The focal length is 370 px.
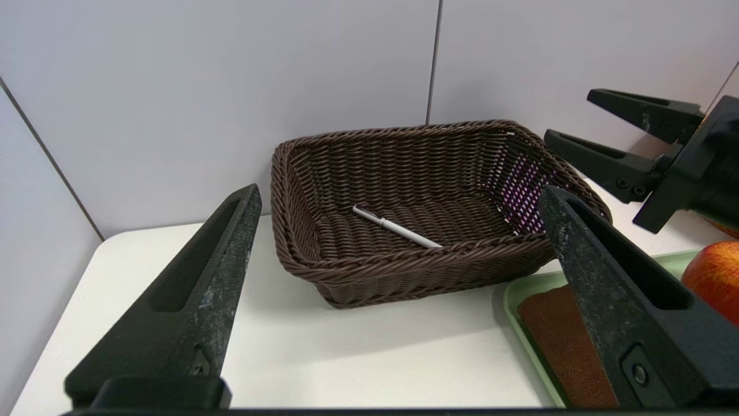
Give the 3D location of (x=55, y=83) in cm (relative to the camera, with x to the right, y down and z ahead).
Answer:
(-29.0, -11.4, 34.5)

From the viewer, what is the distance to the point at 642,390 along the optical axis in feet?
0.241

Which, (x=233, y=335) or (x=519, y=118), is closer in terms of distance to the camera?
(x=233, y=335)

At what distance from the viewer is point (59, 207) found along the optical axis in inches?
15.69

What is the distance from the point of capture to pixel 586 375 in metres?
0.274

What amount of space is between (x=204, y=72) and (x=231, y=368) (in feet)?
0.912

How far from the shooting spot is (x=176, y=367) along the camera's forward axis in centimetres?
6.5

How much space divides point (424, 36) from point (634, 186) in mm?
236

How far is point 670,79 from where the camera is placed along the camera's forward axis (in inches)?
18.51

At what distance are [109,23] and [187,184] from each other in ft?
0.582

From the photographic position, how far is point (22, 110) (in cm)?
35.5

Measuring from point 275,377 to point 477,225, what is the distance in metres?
0.279

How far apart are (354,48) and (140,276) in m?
0.335

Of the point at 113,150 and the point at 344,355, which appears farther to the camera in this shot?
the point at 113,150

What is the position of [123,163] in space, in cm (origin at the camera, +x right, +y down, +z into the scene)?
(-26.6, -4.6, 40.7)

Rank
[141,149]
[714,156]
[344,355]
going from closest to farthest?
1. [714,156]
2. [344,355]
3. [141,149]

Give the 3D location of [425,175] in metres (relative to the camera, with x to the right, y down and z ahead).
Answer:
(0.075, -0.037, 0.466)

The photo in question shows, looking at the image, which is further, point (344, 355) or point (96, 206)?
point (96, 206)

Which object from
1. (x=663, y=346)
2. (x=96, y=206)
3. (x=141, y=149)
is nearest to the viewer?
(x=663, y=346)

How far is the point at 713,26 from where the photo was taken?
43.5 cm

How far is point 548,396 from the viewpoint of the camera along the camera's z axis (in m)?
0.305

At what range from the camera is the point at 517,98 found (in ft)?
1.453

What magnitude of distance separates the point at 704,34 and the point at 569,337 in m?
0.416
